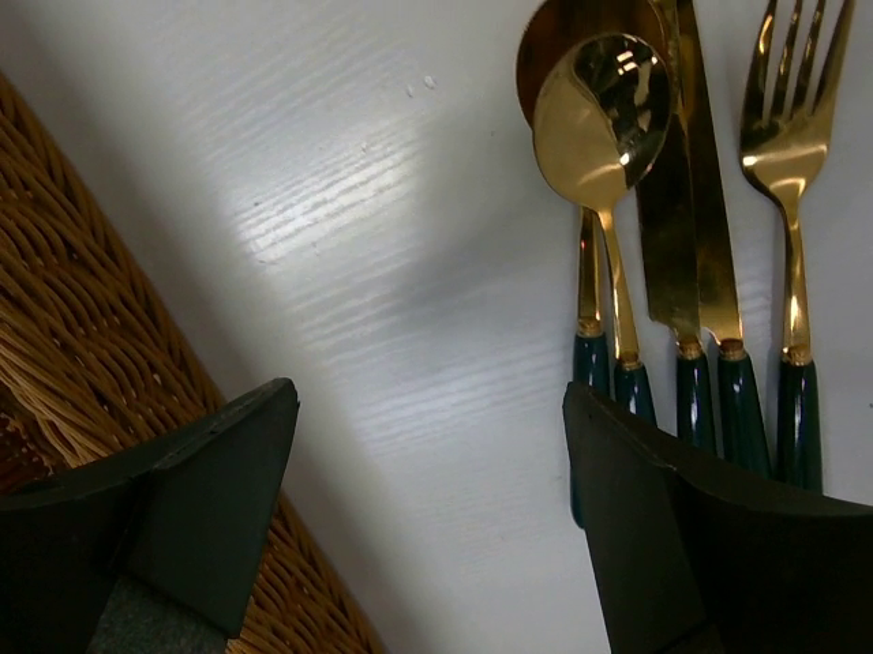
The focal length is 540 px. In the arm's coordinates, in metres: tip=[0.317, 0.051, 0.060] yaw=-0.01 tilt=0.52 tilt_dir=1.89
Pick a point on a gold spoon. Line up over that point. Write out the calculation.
Gold spoon: pixel (602, 115)
Where the gripper would land: (456, 330)
Offset right in the image ≈ 0.041 m
Offset up in the image ≈ 0.072 m
Image right, in the arm's axes = (cos(yaw), sin(yaw)) = (cos(-0.01), sin(-0.01)) = (1.000, -0.010)
Image up, in the arm's axes = (-sin(yaw), cos(yaw)) = (0.010, 1.000)
Move = offset right × image right + offset up × image up = 0.041 × (1.000, -0.010) + 0.072 × (0.010, 1.000) = (0.042, 0.072) m
Target = tip + move = (0.317, 0.051) + (0.042, 0.072) = (0.359, 0.123) m
Distance to move = √(0.042² + 0.072²) = 0.083 m
Already lined up (within 0.02 m)? 0.083 ≥ 0.02, so no
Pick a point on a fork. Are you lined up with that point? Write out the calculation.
Fork: pixel (783, 139)
Where the gripper would land: (456, 330)
Offset right in the image ≈ 0.093 m
Offset up in the image ≈ 0.066 m
Image right, in the arm's axes = (cos(yaw), sin(yaw)) = (cos(-0.01), sin(-0.01)) = (1.000, -0.010)
Image up, in the arm's axes = (-sin(yaw), cos(yaw)) = (0.010, 1.000)
Move = offset right × image right + offset up × image up = 0.093 × (1.000, -0.010) + 0.066 × (0.010, 1.000) = (0.094, 0.065) m
Target = tip + move = (0.317, 0.051) + (0.094, 0.065) = (0.411, 0.116) m
Distance to move = √(0.094² + 0.065²) = 0.114 m
Lined up (within 0.02 m)? 0.114 ≥ 0.02, so no
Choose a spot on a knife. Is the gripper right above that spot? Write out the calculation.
Knife: pixel (744, 439)
Where the gripper would land: (456, 330)
Offset right in the image ≈ 0.100 m
Offset up in the image ≈ -0.030 m
Image right, in the arm's axes = (cos(yaw), sin(yaw)) = (cos(-0.01), sin(-0.01)) = (1.000, -0.010)
Image up, in the arm's axes = (-sin(yaw), cos(yaw)) = (0.010, 1.000)
Move = offset right × image right + offset up × image up = 0.100 × (1.000, -0.010) + (-0.030) × (0.010, 1.000) = (0.100, -0.031) m
Target = tip + move = (0.317, 0.051) + (0.100, -0.031) = (0.417, 0.020) m
Distance to move = √(0.100² + (-0.031)²) = 0.105 m
Lined up (within 0.02 m)? 0.105 ≥ 0.02, so no
